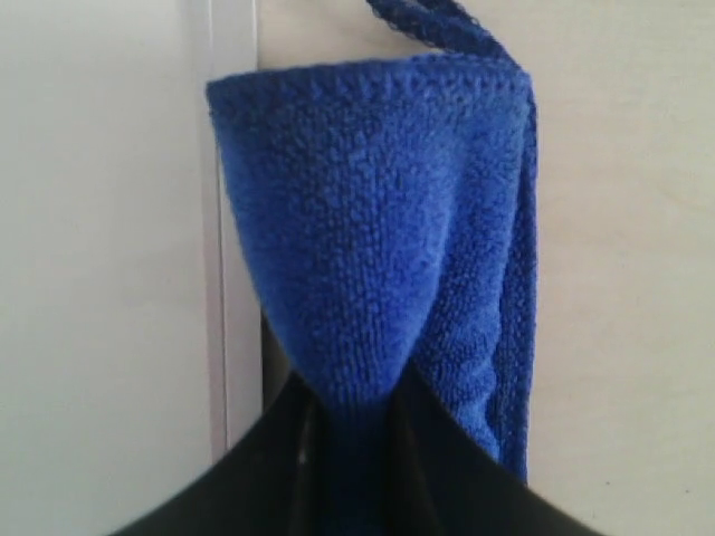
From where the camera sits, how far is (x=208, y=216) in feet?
0.446

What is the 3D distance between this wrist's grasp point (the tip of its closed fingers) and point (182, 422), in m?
0.055

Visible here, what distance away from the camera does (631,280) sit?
0.505 feet

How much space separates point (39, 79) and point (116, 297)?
2.09 inches

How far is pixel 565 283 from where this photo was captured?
0.152 m

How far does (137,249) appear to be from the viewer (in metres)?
0.136

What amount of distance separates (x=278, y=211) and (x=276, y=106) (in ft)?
0.060

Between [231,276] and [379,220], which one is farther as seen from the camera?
[231,276]

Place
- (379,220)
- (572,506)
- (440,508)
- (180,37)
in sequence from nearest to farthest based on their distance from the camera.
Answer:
(440,508) → (379,220) → (180,37) → (572,506)

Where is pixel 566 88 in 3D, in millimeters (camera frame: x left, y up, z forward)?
(-53, 39, 139)

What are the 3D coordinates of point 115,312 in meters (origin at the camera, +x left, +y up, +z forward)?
(0.060, -0.017, 0.139)

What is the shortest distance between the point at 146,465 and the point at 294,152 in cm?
10.3

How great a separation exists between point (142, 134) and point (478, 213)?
0.261 ft

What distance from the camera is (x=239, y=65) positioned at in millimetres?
128

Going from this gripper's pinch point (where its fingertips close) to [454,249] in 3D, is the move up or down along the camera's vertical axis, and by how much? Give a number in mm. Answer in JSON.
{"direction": "up", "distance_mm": 31}

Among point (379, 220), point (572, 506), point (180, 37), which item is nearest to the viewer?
point (379, 220)

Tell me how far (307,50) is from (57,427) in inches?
4.52

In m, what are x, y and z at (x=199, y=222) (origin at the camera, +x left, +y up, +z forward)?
(0.039, 0.006, 0.136)

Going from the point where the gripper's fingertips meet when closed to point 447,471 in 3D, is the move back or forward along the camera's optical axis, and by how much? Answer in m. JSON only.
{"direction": "back", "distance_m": 0.046}

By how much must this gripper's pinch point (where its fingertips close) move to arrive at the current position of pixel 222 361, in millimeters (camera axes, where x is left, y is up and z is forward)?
(34, 1, 25)

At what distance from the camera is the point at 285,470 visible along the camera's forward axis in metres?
0.073

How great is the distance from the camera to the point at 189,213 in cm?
13.5

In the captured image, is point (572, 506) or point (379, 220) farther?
point (572, 506)

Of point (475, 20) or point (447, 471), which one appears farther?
point (475, 20)

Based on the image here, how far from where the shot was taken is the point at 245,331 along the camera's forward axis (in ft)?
0.473

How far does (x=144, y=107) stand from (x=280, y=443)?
8.6 cm

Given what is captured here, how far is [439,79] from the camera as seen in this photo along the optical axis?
3.97 inches
